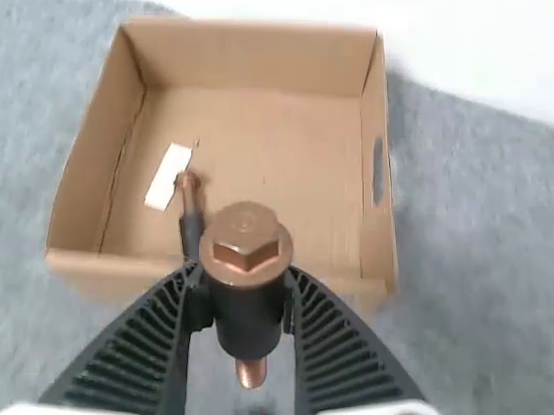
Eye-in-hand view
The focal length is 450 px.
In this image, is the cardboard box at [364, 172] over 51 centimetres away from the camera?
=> No
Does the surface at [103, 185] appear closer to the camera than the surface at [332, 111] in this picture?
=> Yes
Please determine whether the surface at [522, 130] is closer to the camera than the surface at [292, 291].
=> No
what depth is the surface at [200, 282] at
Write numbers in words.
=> Twelve centimetres
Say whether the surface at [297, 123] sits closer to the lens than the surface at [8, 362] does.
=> No
